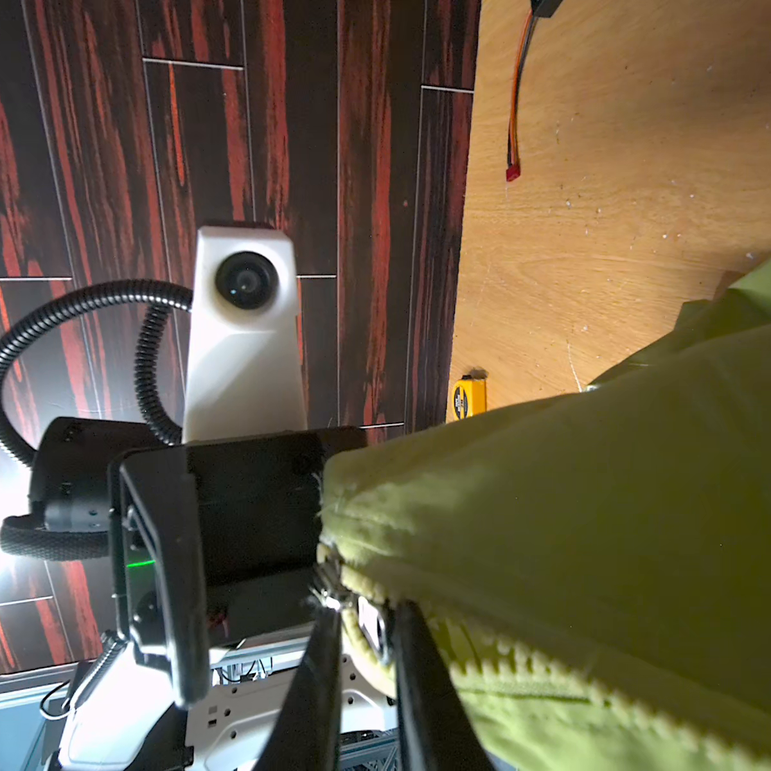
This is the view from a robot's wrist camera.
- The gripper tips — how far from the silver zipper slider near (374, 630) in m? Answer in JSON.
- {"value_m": 0.007}
